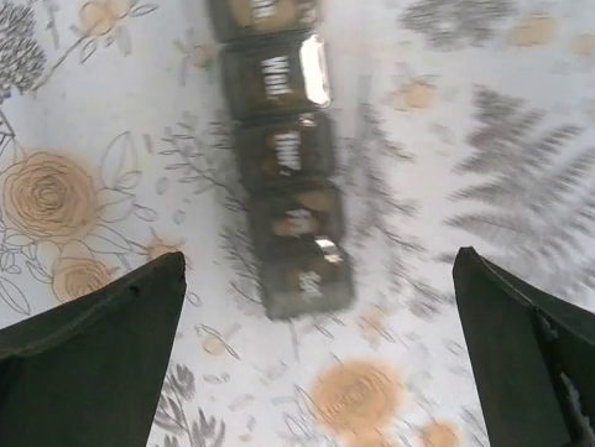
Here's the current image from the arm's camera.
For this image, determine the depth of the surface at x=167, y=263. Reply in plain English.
That's 13.7 cm.
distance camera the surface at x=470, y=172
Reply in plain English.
Roughly 21.9 cm from the viewpoint.
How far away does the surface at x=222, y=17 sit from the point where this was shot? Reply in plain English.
Close to 17.6 cm.
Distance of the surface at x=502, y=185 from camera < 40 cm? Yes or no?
yes
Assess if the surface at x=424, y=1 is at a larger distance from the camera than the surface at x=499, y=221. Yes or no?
no
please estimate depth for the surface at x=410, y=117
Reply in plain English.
Somewhere near 21.0 cm.
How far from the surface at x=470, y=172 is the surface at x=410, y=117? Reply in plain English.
My estimate is 3.9 cm.
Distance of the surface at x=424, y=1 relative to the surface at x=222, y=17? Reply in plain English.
Straight line: 8.5 cm.
